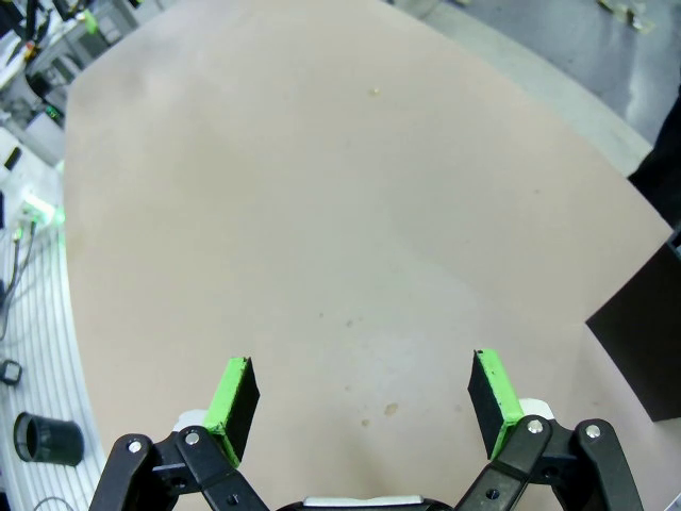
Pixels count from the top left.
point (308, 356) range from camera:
0.32 m
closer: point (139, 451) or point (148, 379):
point (139, 451)
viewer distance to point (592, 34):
1.51 m
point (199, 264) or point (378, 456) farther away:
point (199, 264)
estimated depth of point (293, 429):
0.29 m
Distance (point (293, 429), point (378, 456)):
0.07 m
